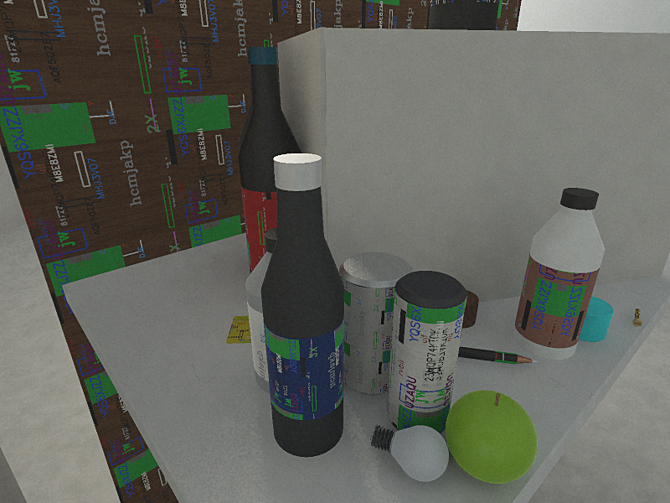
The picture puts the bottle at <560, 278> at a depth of 39.8cm.
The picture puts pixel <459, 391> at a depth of 39.3cm.
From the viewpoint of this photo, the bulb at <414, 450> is 29.5cm away.
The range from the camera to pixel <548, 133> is 46.2cm.
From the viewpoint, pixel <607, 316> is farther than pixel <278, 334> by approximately 16.3cm.
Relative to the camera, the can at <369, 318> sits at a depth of 34.9cm.
